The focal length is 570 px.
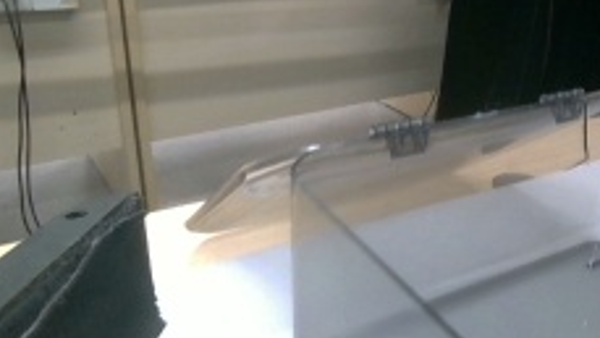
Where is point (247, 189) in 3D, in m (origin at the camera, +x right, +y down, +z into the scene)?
(-0.021, 0.009, 0.244)

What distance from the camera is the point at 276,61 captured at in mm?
1554

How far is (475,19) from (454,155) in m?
1.203

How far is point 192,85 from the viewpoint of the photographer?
1468 millimetres

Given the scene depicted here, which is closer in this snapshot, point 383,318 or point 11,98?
point 383,318

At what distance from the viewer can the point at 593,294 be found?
291 mm

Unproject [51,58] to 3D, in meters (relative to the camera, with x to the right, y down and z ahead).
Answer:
(-0.521, -0.232, 1.262)

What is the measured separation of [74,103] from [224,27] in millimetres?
391

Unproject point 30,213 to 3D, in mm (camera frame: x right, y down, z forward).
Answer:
(-695, 116, 1550)

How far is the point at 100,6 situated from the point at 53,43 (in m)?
0.125

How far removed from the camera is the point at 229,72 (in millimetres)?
1501

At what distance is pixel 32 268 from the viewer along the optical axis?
72mm

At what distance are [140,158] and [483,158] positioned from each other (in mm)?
1300

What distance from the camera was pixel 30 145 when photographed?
1.318 m

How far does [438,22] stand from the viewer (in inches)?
69.20

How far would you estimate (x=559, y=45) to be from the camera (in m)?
1.375

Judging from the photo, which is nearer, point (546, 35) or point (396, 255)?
point (396, 255)

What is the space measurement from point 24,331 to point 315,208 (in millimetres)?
123

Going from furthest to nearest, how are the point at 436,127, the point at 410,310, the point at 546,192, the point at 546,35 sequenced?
1. the point at 546,35
2. the point at 546,192
3. the point at 436,127
4. the point at 410,310

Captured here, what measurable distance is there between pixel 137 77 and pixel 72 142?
0.693 feet

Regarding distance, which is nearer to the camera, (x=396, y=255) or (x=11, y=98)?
(x=396, y=255)

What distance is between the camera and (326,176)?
0.739ft

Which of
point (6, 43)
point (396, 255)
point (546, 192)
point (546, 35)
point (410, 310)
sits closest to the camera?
point (410, 310)
